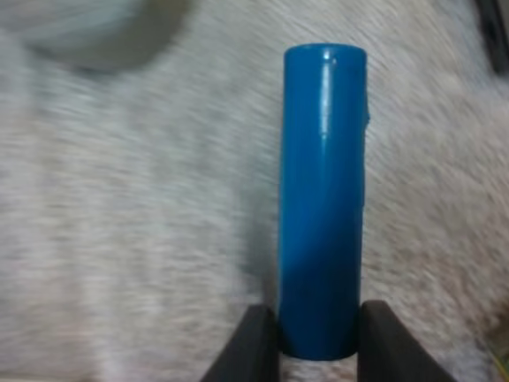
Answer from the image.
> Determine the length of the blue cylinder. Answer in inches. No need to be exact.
about 2 inches
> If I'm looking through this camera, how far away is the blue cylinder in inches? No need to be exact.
about 4 inches
